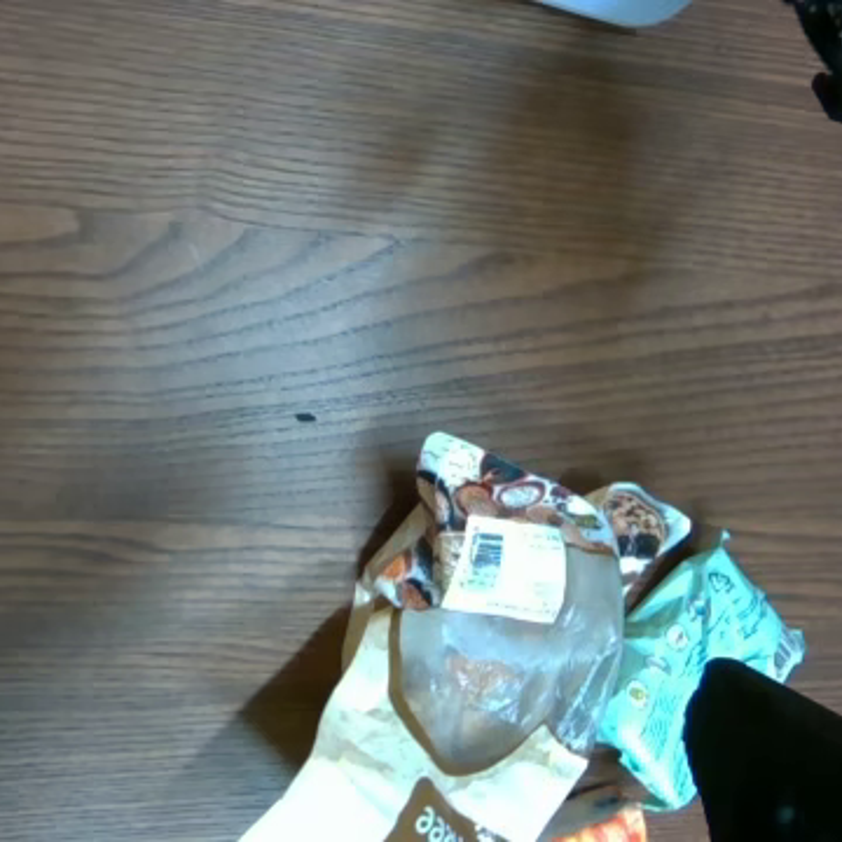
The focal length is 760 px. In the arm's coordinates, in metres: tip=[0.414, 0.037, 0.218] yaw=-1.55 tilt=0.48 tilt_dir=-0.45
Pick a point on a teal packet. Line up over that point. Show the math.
Teal packet: at (705, 618)
Going straight down, the gripper lands at: (194, 486)
Offset right in the picture ≈ 0.231 m
Offset up in the picture ≈ -0.064 m
Picture right, in the arm's axes = (cos(yaw), sin(yaw)) = (cos(-1.55), sin(-1.55)) = (0.021, -1.000)
Picture up, in the arm's axes = (-sin(yaw), cos(yaw)) = (1.000, 0.021)
Move = offset right * picture right + offset up * picture up = 0.231 * (0.021, -1.000) + (-0.064) * (1.000, 0.021) = (-0.059, -0.232) m
Goal = tip + move = (0.414, 0.037) + (-0.059, -0.232) = (0.355, -0.195) m
Length of the move = sqrt((-0.059)^2 + (-0.232)^2) = 0.239 m
Lined up already (within 0.02 m)? 0.239 >= 0.02, so no
